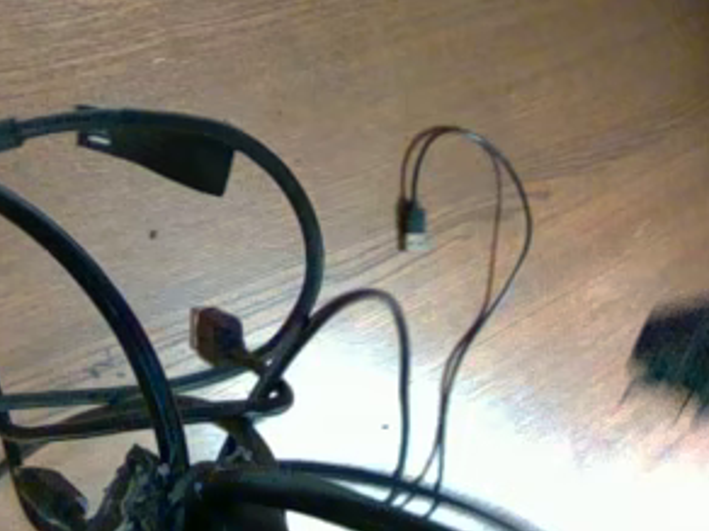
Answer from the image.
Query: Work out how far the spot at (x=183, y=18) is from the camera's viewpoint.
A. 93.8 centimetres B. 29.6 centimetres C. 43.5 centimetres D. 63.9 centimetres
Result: C
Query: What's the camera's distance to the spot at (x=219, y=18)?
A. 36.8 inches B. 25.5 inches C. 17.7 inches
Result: C
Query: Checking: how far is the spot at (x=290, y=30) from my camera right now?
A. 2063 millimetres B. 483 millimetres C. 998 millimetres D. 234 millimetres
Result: B
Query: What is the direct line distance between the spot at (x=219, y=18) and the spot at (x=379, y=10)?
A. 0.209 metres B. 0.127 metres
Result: B
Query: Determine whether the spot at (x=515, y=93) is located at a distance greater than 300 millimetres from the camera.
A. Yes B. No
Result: A
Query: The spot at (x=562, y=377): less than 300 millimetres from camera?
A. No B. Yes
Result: A
